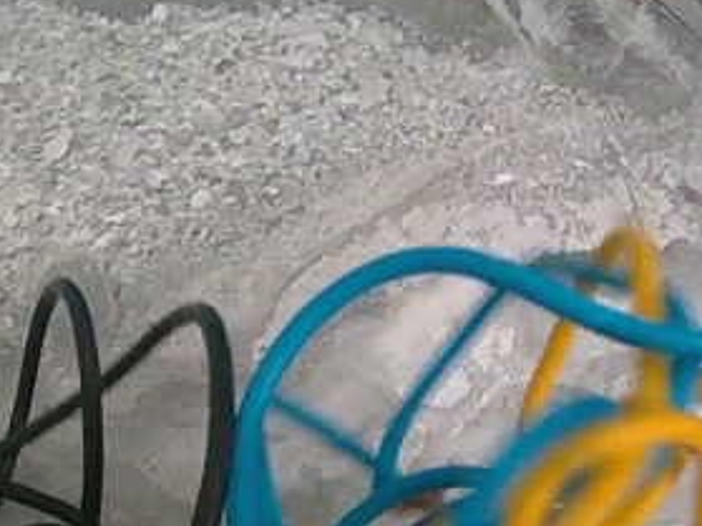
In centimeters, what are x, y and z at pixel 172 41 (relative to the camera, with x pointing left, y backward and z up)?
(2.7, -14.5, 3.3)

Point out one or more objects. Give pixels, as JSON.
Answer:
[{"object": "cables", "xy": [444, 497]}]

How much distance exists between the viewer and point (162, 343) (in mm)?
122

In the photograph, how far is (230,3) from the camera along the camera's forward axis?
0.153 meters

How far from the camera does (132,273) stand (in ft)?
0.411

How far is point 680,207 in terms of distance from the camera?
0.164 meters

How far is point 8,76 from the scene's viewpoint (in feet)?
0.436

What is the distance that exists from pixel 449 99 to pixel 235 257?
48 mm

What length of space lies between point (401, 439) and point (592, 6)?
95mm

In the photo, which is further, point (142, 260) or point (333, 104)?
point (333, 104)

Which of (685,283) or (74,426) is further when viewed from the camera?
(685,283)

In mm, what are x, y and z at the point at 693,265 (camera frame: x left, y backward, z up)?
(-53, -159, 0)

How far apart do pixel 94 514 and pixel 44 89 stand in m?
0.060

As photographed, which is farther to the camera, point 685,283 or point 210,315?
point 685,283

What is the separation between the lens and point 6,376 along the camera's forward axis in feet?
0.372

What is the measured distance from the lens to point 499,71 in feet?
0.543

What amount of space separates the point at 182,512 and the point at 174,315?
0.024 metres

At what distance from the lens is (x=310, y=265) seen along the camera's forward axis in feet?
0.443
